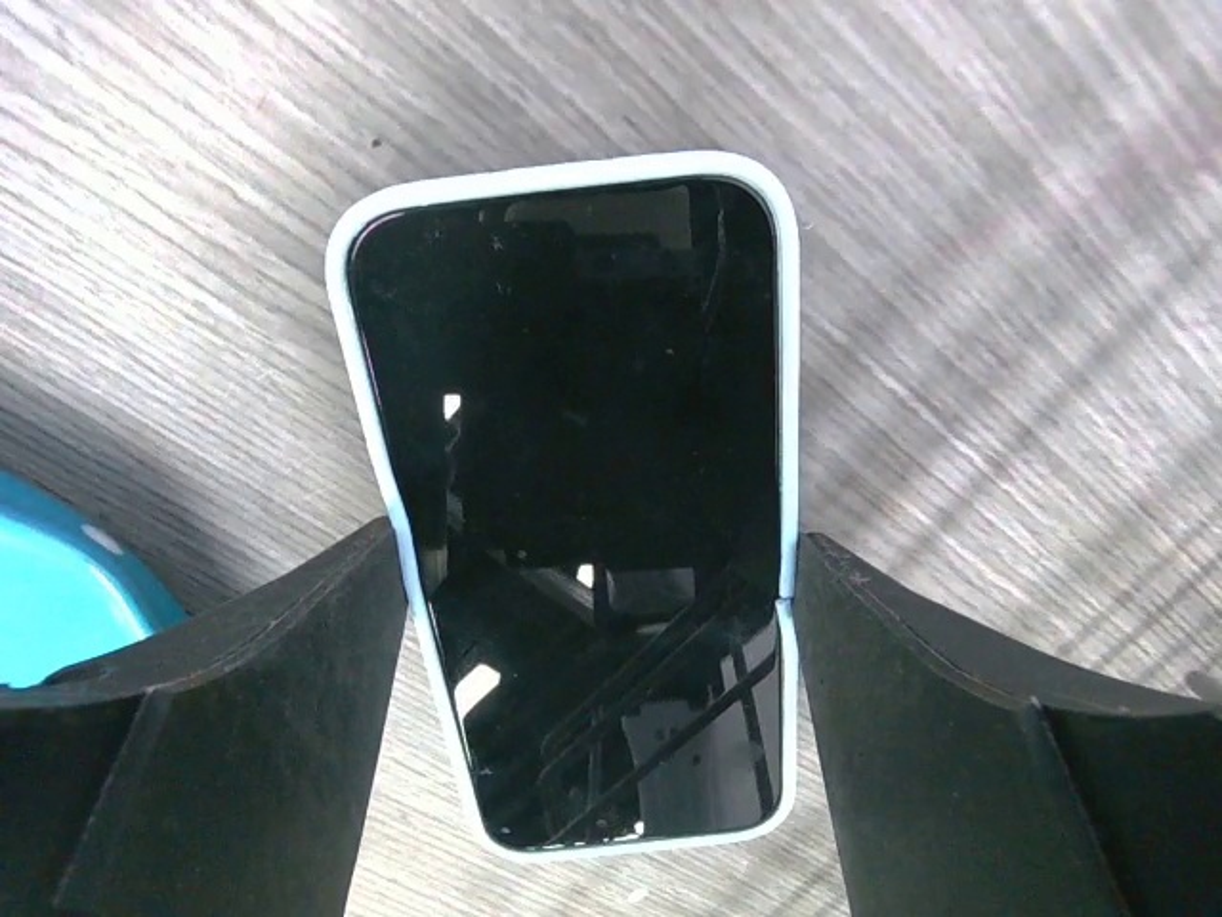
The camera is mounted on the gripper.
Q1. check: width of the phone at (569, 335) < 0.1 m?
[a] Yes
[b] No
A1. [a] Yes

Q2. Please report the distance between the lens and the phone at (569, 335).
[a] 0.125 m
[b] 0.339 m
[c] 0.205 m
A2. [a] 0.125 m

